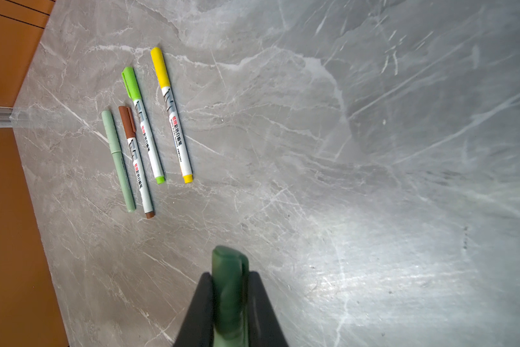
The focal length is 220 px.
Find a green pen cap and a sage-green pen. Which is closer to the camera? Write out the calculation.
Green pen cap: at (129, 80), depth ≈ 26.9 cm
Sage-green pen: at (106, 115), depth ≈ 30.9 cm
Depths: 26.9 < 30.9
Closer to the camera: green pen cap
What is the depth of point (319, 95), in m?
0.16
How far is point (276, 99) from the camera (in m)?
0.18
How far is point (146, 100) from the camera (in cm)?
27.0
